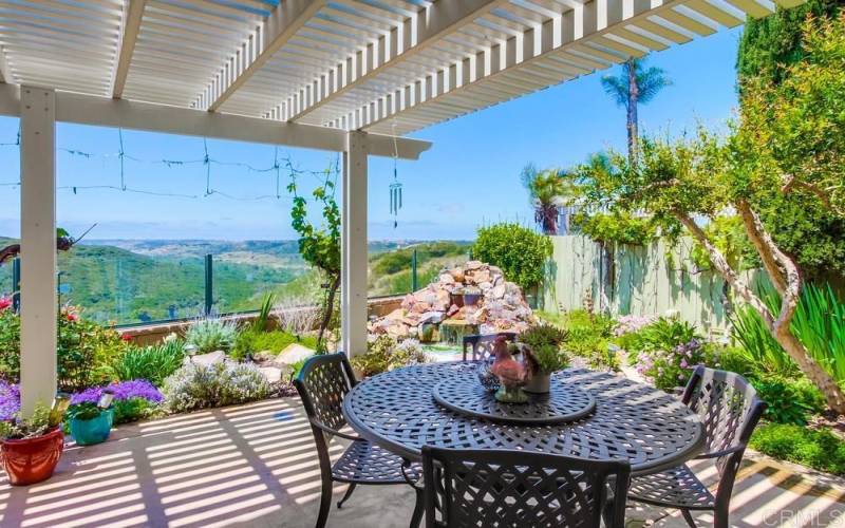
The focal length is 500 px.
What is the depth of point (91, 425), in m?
3.596
